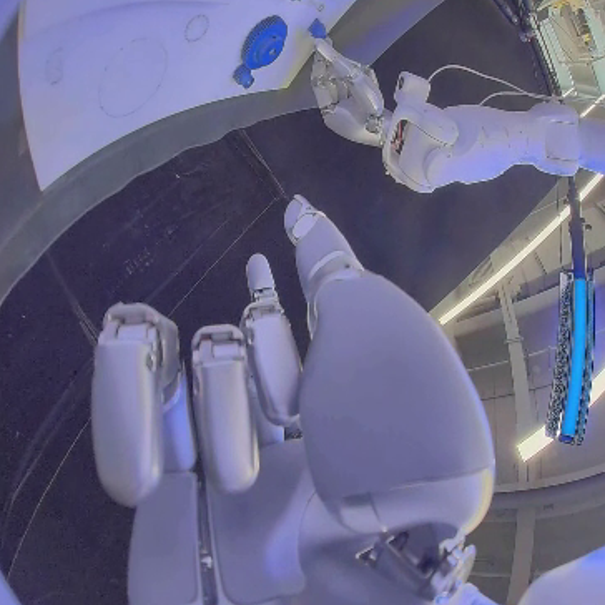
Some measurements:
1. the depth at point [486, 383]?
Approx. 2172 mm.
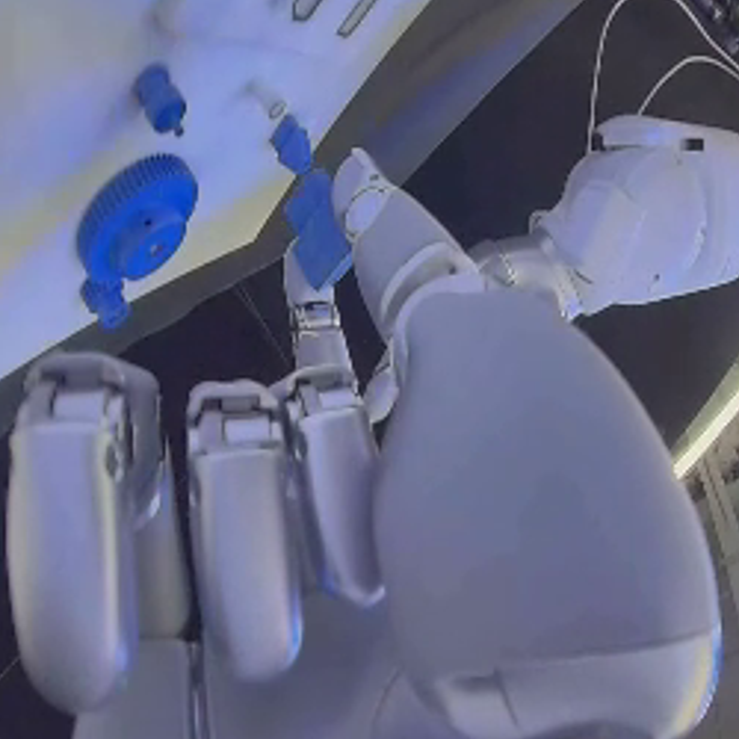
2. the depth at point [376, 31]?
Approx. 181 mm.
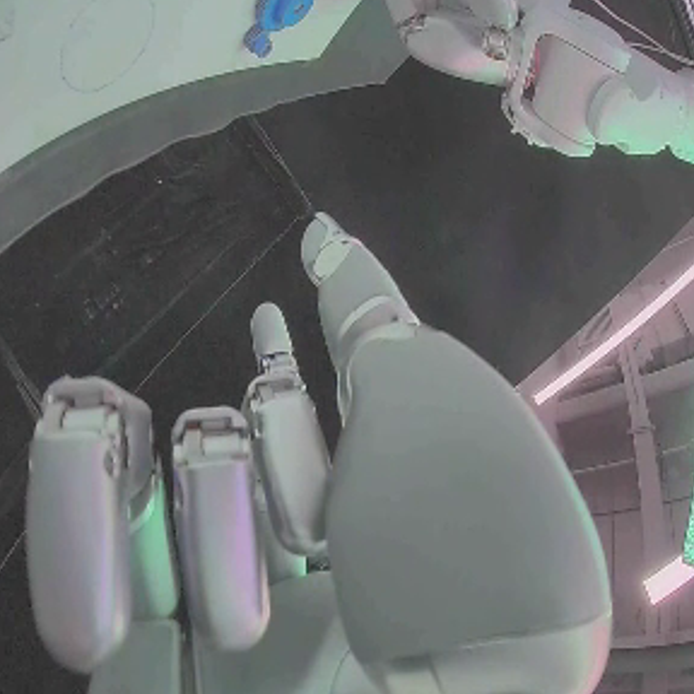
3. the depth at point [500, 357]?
Approx. 1278 mm.
